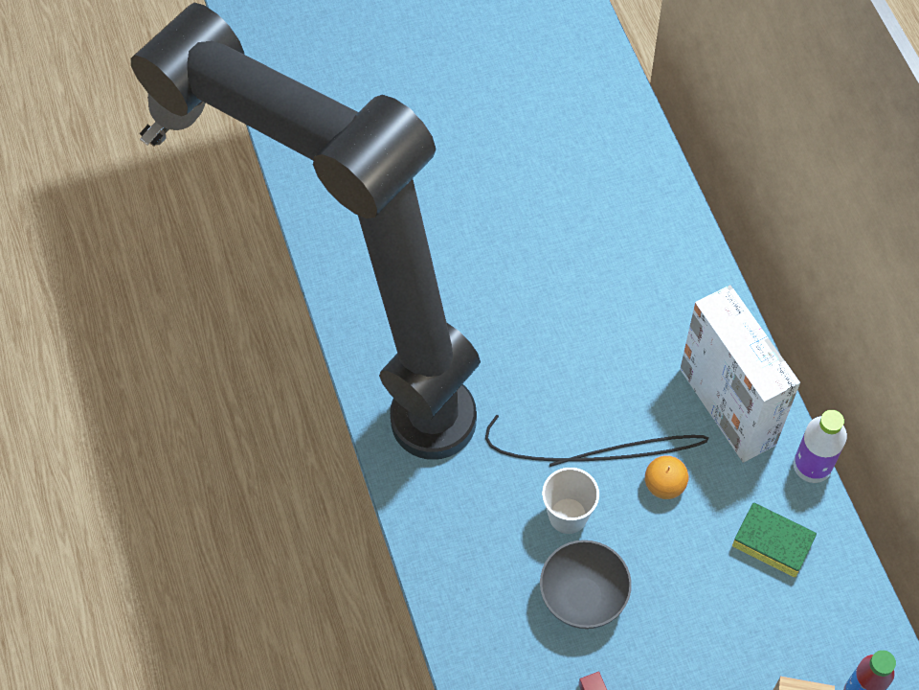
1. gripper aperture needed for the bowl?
12 centimeters
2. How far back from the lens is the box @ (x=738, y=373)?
217 centimeters
